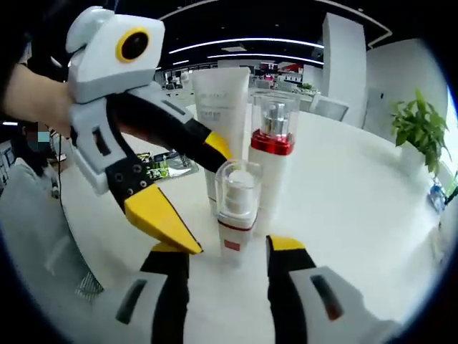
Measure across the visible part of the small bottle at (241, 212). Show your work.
Real size ≈ 3.0 cm
Opposite edges: (216, 210), (257, 214)
Apparent size = sqrt((257 - 216)^2 + (214 - 210)^2) = 41 px
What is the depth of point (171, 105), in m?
0.119
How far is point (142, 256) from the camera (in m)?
0.150
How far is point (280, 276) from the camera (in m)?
0.061
